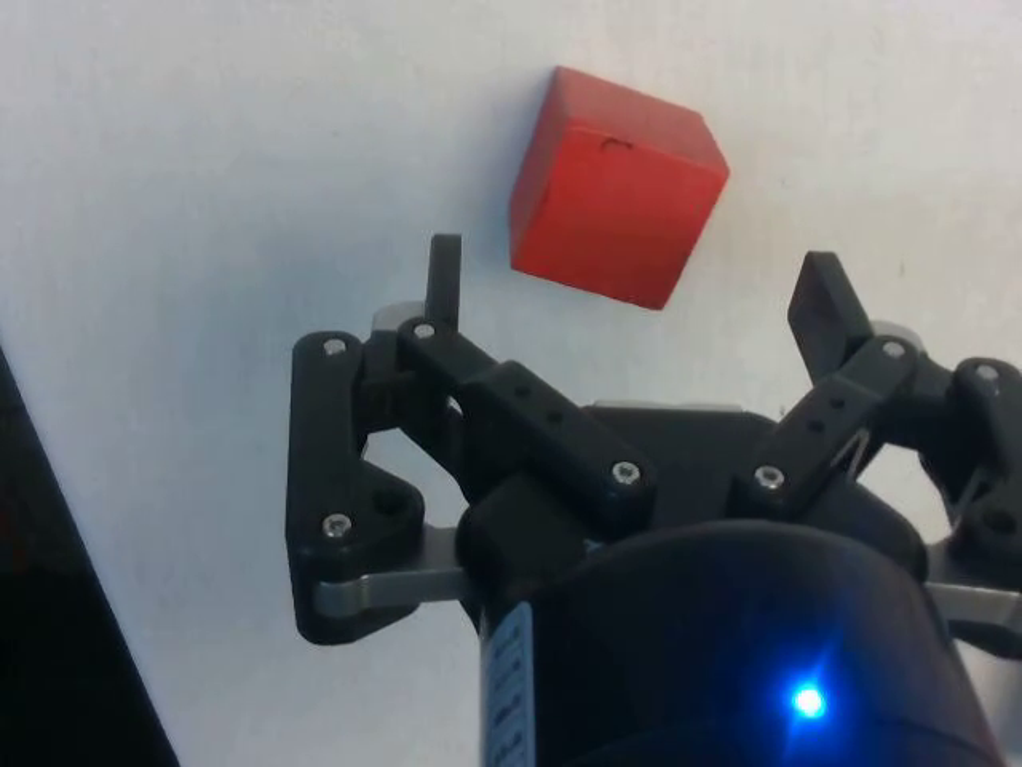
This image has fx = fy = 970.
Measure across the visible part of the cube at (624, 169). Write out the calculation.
Actual size ~ 6.6 cm
Edge pixels: (583, 290), (650, 96)
Apparent size = sqrt((650 - 583)**2 + (290 - 96)**2) = 205 px
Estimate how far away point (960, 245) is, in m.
0.34
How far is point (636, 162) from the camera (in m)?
0.27
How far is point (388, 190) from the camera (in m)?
0.33
